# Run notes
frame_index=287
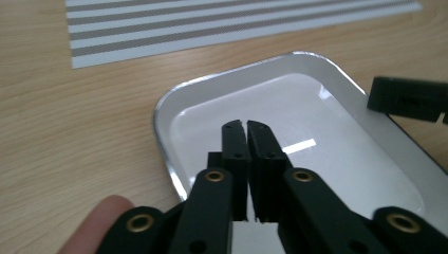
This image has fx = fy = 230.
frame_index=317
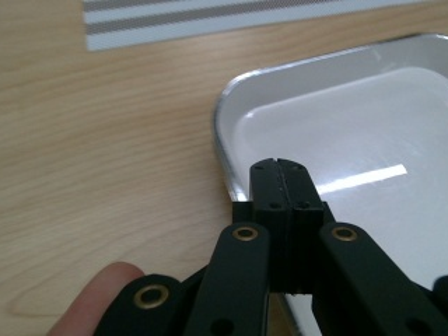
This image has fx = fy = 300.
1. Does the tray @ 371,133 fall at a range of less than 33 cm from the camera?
Yes.
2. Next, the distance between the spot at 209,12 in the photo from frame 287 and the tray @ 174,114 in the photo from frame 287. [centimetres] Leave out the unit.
14.9
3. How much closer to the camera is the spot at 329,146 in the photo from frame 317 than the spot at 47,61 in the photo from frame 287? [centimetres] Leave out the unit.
3.5
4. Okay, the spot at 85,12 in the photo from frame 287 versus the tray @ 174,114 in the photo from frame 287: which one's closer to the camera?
tray @ 174,114 in the photo from frame 287
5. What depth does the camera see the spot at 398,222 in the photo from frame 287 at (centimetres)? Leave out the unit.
5.2
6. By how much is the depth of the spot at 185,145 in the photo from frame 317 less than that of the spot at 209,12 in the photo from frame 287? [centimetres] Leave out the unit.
9.9
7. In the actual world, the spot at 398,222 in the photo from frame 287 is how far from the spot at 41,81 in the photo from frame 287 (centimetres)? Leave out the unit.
23.2
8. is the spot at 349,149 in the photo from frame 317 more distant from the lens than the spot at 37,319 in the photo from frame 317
Yes.
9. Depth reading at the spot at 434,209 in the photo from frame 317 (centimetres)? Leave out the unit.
13.9
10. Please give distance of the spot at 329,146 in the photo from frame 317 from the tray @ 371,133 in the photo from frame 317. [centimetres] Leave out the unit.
2.6
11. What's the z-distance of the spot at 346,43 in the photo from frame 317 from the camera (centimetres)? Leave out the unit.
19.9
